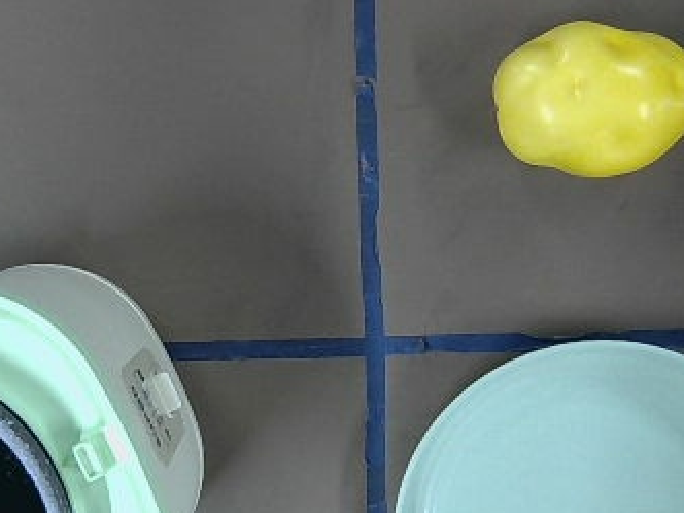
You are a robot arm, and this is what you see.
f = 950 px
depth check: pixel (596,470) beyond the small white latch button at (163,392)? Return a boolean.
True
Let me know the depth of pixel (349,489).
Pixel (349,489) sits about 50.2 centimeters away.
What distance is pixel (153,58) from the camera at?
About 48.2 centimeters.
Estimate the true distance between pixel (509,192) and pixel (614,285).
Around 7.2 centimeters.
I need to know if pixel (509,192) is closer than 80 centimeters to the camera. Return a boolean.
True
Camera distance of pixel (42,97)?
I'd estimate 48.3 centimeters.
